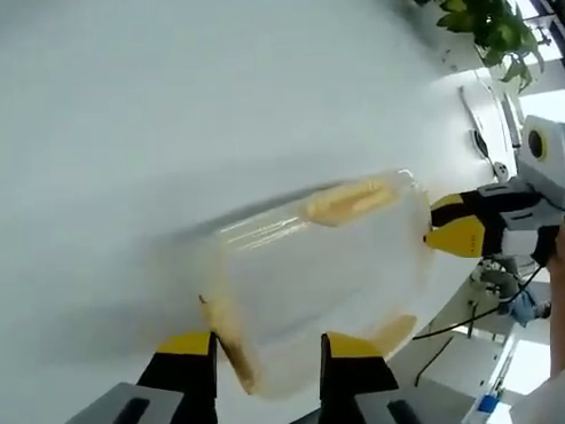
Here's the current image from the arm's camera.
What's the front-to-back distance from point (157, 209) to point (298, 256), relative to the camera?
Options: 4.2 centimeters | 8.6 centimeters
4.2 centimeters
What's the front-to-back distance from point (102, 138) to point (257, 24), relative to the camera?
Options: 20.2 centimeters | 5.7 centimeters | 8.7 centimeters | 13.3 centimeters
5.7 centimeters
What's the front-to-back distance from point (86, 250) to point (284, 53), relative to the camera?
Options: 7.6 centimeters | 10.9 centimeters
7.6 centimeters
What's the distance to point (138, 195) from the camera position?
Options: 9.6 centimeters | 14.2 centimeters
14.2 centimeters
